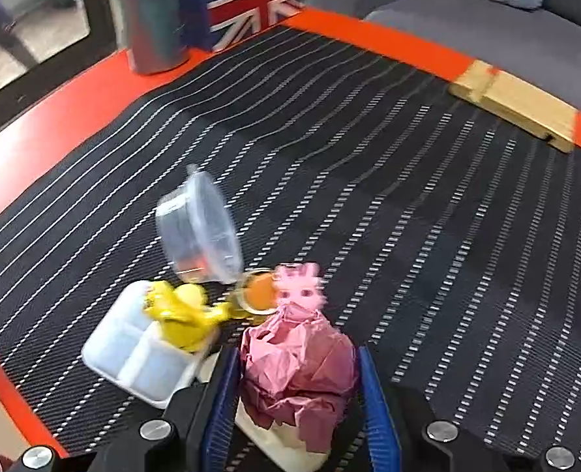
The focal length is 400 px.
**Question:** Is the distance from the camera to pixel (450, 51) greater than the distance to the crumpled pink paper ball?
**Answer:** yes

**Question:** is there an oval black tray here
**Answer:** no

